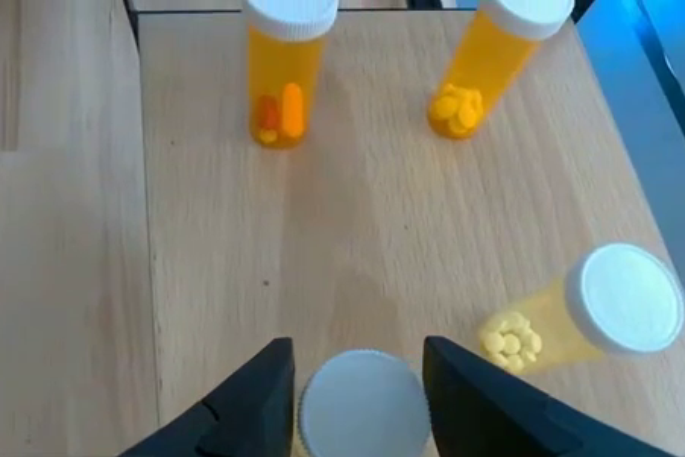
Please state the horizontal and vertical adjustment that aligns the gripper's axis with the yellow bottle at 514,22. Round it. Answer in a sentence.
The gripper should go 5 centimetres to the right and 7 centimetres up.

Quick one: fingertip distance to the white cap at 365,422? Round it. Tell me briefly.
About 2 centimetres.

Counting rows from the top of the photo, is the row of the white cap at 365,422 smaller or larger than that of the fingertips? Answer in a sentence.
The row number is larger for the white cap at 365,422.

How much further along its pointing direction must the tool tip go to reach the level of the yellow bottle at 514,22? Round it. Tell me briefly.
The yellow bottle at 514,22: 7 centimetres.

